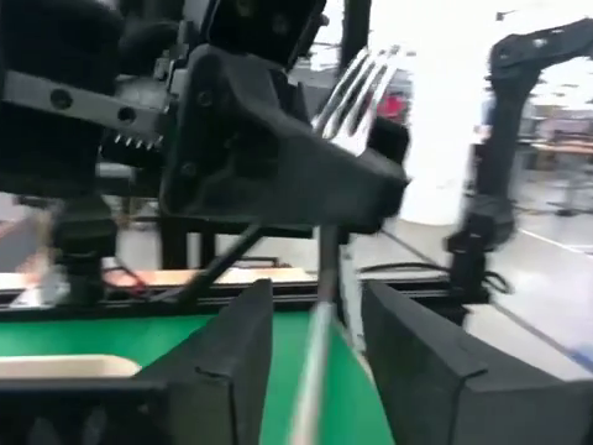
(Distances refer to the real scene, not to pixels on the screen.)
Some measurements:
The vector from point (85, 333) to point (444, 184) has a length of 415 centimeters.
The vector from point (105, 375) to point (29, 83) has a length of 39 centimeters.
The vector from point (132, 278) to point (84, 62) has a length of 55 centimeters.
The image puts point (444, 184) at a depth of 422 centimeters.
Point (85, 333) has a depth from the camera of 52 centimeters.
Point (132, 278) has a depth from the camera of 62 centimeters.
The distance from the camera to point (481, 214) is 66 centimeters.
